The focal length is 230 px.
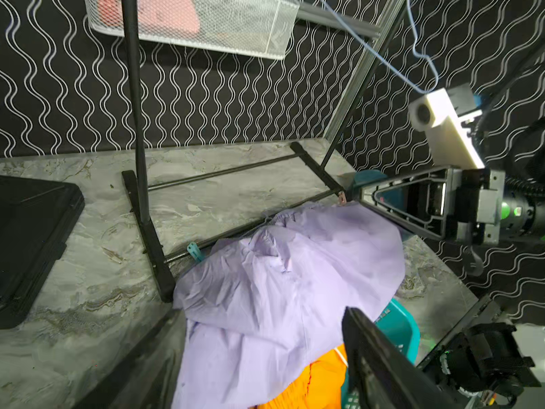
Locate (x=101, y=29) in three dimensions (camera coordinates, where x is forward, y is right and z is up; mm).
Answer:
(360, -286, 274)

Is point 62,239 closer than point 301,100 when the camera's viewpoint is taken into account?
Yes

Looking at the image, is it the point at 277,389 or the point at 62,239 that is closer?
the point at 277,389

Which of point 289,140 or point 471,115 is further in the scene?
point 289,140

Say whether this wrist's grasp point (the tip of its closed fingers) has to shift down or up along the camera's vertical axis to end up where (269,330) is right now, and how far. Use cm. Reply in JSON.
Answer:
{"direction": "down", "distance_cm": 9.8}

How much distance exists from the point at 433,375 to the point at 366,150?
69.2 centimetres

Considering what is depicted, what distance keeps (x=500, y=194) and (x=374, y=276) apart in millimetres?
215

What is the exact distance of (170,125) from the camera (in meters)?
0.66

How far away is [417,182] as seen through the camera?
9.43 inches

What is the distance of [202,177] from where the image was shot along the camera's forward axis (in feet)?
2.08

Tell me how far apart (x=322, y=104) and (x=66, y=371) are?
97.6 cm

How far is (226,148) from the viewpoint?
30.00 inches

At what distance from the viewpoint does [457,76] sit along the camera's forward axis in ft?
2.07

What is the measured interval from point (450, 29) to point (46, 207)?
1.03 meters

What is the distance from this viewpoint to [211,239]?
52.1 cm

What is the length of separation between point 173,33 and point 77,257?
0.42 meters

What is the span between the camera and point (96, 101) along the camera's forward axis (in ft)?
1.70

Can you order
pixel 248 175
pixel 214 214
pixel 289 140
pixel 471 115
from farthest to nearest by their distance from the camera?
pixel 289 140, pixel 248 175, pixel 214 214, pixel 471 115

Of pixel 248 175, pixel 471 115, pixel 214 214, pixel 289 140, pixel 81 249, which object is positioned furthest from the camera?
pixel 289 140

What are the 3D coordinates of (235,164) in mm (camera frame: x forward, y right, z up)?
(720, -121, 121)

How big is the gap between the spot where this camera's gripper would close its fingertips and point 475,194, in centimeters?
23.4

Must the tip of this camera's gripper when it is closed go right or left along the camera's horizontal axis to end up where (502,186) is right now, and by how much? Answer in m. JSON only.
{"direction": "right", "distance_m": 0.217}

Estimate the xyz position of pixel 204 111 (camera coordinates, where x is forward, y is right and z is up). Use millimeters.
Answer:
(685, -210, 269)

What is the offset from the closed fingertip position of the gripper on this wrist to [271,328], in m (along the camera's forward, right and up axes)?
(0.194, 0.001, -0.098)

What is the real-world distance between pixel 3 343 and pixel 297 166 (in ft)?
2.48

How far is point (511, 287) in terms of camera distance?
2.072 ft

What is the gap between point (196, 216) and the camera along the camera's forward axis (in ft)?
1.81
